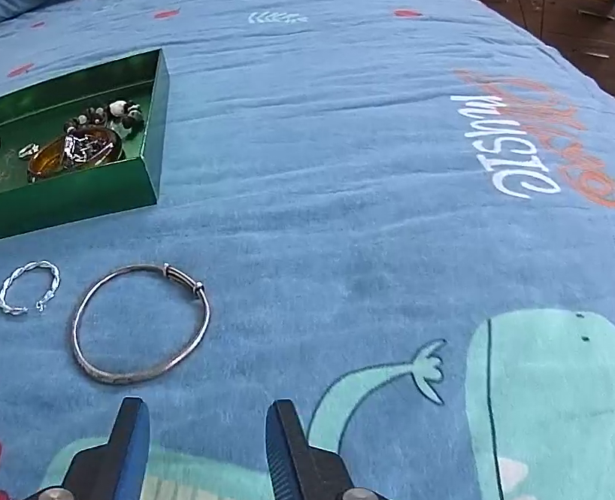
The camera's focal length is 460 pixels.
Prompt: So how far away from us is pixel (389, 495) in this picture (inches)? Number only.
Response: 5.8

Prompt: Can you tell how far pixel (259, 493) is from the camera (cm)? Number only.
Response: 14.9

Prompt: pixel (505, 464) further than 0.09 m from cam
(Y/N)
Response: Y

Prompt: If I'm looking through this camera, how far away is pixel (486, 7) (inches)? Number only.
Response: 26.8

